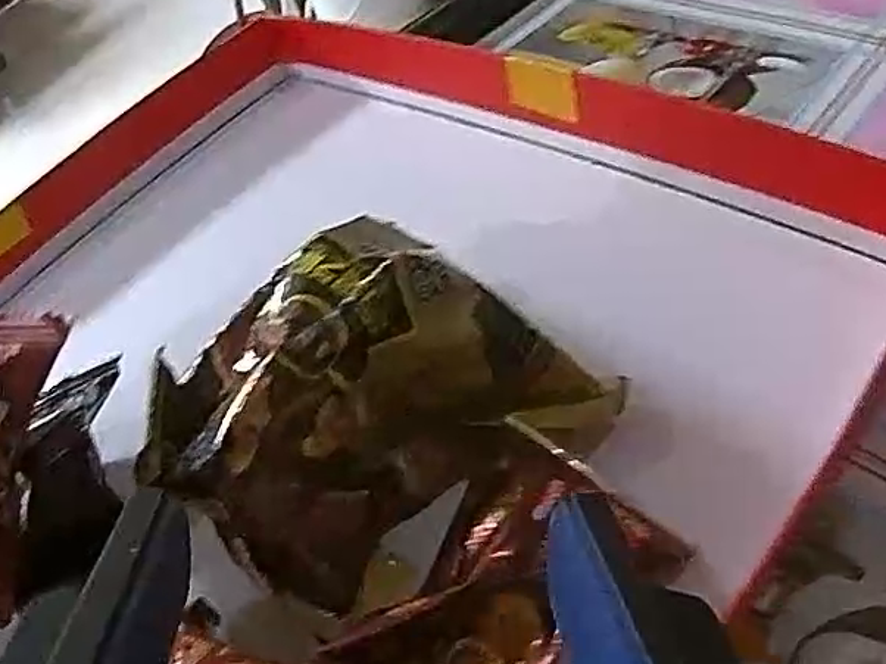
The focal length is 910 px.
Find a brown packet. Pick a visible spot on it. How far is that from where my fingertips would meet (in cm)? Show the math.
Where the fingertips would meet: at (367, 528), depth: about 12.9 cm
Brown packet: at (364, 379), depth: about 17.7 cm
Ahead = object depth - fingertip depth = 17.7 - 12.9 = 4.8 cm
Right of the fingertips: about 0.0 cm
Down from the fingertips: about -1.7 cm
Straight-line distance = sqrt(ahead^2 + right^2 + down^2) = sqrt(4.8^2 + 0.0^2 + (-1.7)^2) = 5.1 cm
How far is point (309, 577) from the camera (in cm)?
16.2
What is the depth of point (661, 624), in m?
0.086
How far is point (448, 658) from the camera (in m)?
0.140
